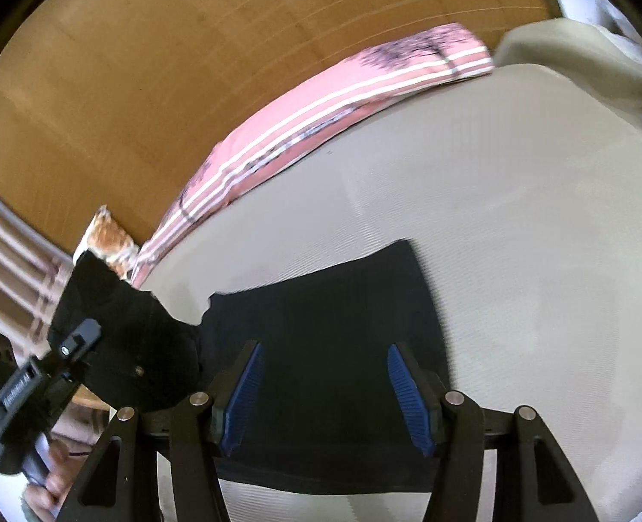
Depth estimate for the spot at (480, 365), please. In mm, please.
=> About 151 mm.
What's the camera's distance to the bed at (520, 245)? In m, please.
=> About 0.175 m.
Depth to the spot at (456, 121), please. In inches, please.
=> About 11.5 in.
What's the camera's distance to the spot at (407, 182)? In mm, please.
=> About 282 mm.
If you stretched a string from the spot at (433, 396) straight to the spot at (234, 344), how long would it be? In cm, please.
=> About 26.6 cm.
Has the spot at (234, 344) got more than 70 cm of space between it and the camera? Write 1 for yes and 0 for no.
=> 0
